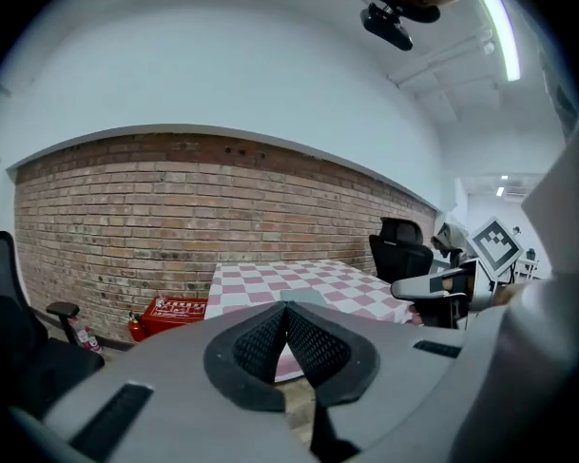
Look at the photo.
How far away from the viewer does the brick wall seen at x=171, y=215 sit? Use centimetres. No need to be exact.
About 60 cm
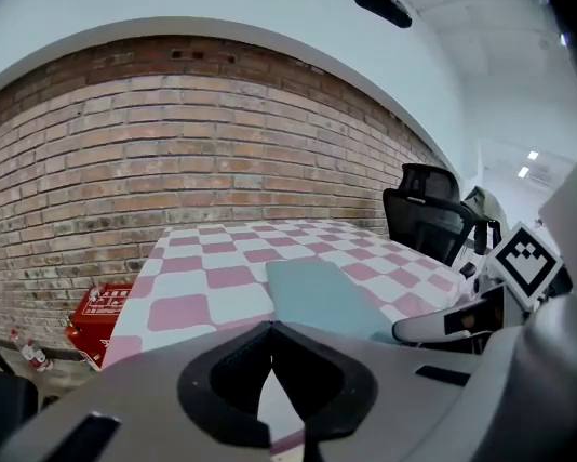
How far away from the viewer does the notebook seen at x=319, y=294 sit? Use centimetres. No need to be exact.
About 25 cm
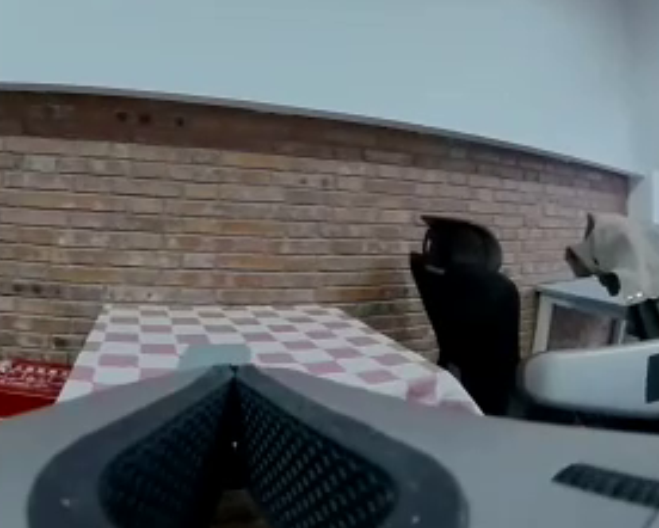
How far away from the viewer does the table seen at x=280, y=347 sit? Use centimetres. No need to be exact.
About 92 cm
